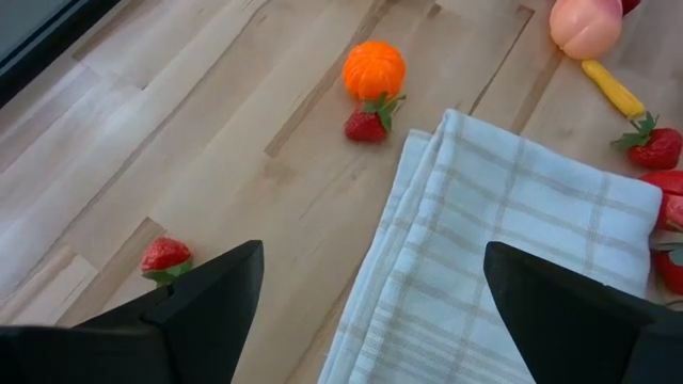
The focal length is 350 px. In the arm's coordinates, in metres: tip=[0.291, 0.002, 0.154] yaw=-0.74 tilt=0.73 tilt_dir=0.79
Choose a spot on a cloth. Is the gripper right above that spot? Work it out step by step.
Cloth: pixel (485, 190)
Going straight down, the gripper lands at: (352, 297)
Error right in the image ≈ 0.093 m
Error up in the image ≈ 0.072 m
Image right, in the arm's axes = (cos(yaw), sin(yaw)) = (cos(-0.74), sin(-0.74)) = (0.738, -0.674)
Image up, in the arm's axes = (-sin(yaw), cos(yaw)) = (0.674, 0.738)
Move = error right × image right + error up × image up = 0.093 × (0.738, -0.674) + 0.072 × (0.674, 0.738) = (0.117, -0.010) m
Target = tip + move = (0.291, 0.002) + (0.117, -0.010) = (0.408, -0.008) m
Distance to move = √(0.117² + (-0.010)²) = 0.117 m
Lined up (within 0.02 m)? 0.117 ≥ 0.02, so no
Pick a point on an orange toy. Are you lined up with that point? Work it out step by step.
Orange toy: pixel (376, 65)
Going straight down, the gripper lands at: (352, 297)
Error right in the image ≈ 0.019 m
Error up in the image ≈ 0.177 m
Image right, in the arm's axes = (cos(yaw), sin(yaw)) = (cos(-0.74), sin(-0.74)) = (0.738, -0.674)
Image up, in the arm's axes = (-sin(yaw), cos(yaw)) = (0.674, 0.738)
Move = error right × image right + error up × image up = 0.019 × (0.738, -0.674) + 0.177 × (0.674, 0.738) = (0.133, 0.118) m
Target = tip + move = (0.291, 0.002) + (0.133, 0.118) = (0.424, 0.120) m
Distance to move = √(0.133² + 0.118²) = 0.178 m
Lined up (within 0.02 m)? 0.178 ≥ 0.02, so no
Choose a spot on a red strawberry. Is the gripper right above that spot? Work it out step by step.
Red strawberry: pixel (167, 262)
Going straight down, the gripper lands at: (352, 297)
Error right in the image ≈ -0.132 m
Error up in the image ≈ 0.023 m
Image right, in the arm's axes = (cos(yaw), sin(yaw)) = (cos(-0.74), sin(-0.74)) = (0.738, -0.674)
Image up, in the arm's axes = (-sin(yaw), cos(yaw)) = (0.674, 0.738)
Move = error right × image right + error up × image up = -0.132 × (0.738, -0.674) + 0.023 × (0.674, 0.738) = (-0.082, 0.106) m
Target = tip + move = (0.291, 0.002) + (-0.082, 0.106) = (0.209, 0.108) m
Distance to move = √((-0.082)² + 0.106²) = 0.134 m
Lined up (within 0.02 m)? 0.134 ≥ 0.02, so no
